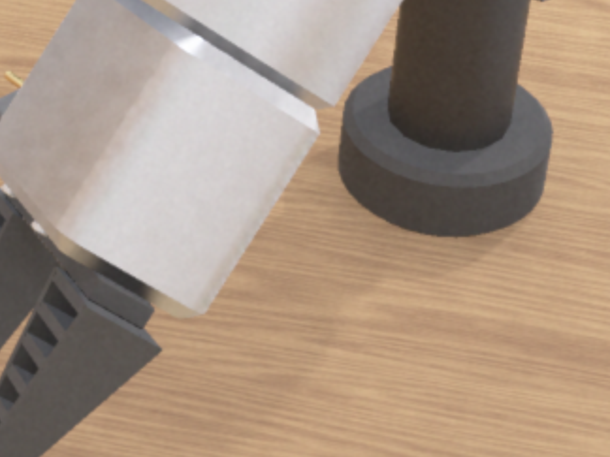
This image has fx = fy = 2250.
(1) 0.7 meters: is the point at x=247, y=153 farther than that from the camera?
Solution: No.
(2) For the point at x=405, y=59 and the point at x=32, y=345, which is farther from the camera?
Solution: The point at x=405, y=59.
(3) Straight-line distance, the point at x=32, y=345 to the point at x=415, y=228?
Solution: 0.463 meters.
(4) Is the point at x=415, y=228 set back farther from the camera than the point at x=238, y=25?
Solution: Yes.
